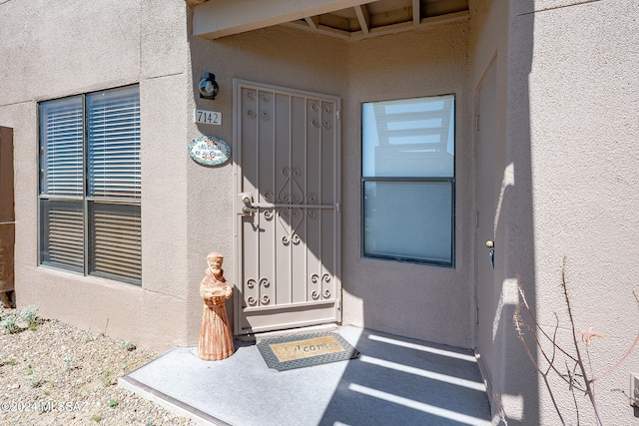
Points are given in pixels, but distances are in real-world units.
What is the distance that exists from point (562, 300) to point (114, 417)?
2.85 m

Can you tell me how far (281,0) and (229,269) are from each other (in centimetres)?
225

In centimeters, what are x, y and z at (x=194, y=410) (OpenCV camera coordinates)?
(-81, 128, 243)

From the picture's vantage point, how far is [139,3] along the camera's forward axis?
11.5 ft

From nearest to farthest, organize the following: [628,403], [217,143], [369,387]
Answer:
[628,403]
[369,387]
[217,143]

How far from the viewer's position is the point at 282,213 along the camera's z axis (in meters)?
3.64

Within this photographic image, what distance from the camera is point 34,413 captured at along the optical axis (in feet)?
8.68

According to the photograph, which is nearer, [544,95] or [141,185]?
[544,95]

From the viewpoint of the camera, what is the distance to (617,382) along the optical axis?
5.93 feet

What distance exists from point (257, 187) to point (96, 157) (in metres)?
1.80

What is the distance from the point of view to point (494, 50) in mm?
2404

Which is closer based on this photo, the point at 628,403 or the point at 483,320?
the point at 628,403

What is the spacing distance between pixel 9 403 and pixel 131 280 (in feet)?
4.18

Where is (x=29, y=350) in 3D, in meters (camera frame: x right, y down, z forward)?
(-2.80, 1.33, 3.62)

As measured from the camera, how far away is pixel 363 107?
12.7 feet

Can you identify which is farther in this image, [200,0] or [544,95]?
[200,0]

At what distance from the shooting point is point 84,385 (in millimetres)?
2990

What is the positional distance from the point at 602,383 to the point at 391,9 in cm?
339

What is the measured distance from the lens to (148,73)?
3445mm

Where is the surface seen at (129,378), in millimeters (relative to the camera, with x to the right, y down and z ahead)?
(-1441, 1256, 2840)

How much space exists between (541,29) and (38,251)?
5199 millimetres

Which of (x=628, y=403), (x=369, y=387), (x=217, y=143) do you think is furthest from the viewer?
(x=217, y=143)

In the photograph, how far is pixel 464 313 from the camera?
3.38 m
